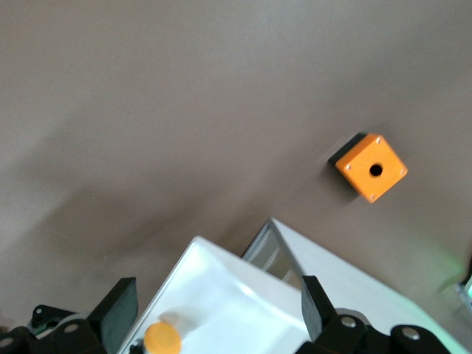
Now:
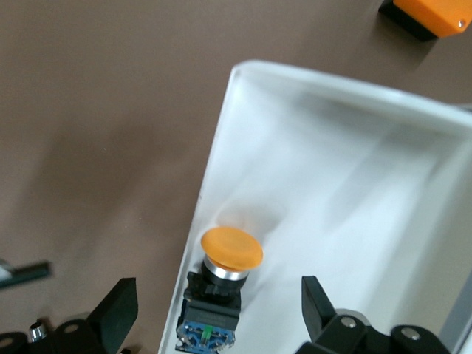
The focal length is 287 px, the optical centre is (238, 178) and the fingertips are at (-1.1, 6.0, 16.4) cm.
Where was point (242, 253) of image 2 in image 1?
[166, 349]
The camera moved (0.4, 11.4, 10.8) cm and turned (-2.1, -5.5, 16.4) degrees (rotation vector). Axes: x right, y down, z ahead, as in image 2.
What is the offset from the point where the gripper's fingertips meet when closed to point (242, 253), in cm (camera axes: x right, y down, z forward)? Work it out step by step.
In image 1: (166, 349)
Lens distortion: small
Corrected for the turn = (166, 349) rotated by (2.1, 5.5, -16.4) degrees = (243, 342)
Shift in y = 342 − 253 = 89 px
Pixels from centre = 342 − 178 = 164 px
Depth = (focal length × move down − pixels from centre × move ahead) / shift = (287 × 11.4 − 164 × 10.8) / 89 = (3271.8 − 1771.2) / 89 = 1500.6 / 89 = 16.9 cm
Right of the camera = (x − centre x) × depth / focal length = (242 − 238) × 16.9 / 287 = 0.2 cm
Down from the camera = (y − centre y) × depth / focal length = (253 − 178) × 16.9 / 287 = 4.4 cm
From the fingertips = (right, down, depth) − fingertips = (0.2, 4.4, 16.9) − (-1.1, 6.0, 16.4) = (1.3, -1.6, 0.5) cm
Is that point where the fingertips would close? maybe
